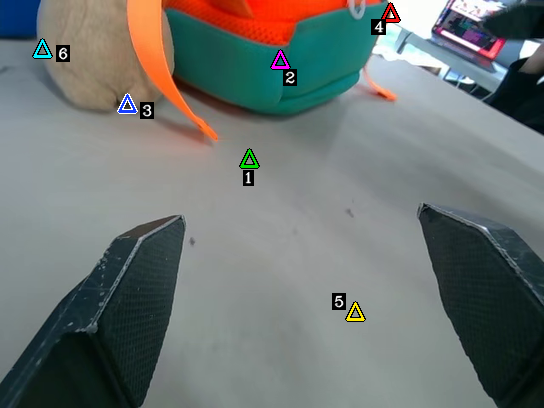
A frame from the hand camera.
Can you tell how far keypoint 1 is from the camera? approximately 9.4 inches
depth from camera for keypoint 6 approximately 8.0 inches
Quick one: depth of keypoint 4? approximately 13.4 inches
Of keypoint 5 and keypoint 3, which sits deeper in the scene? keypoint 3
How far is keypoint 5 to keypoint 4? approximately 12.5 inches
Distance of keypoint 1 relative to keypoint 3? approximately 3.7 inches
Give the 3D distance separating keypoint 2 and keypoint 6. approximately 6.0 inches
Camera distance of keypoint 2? approximately 9.4 inches
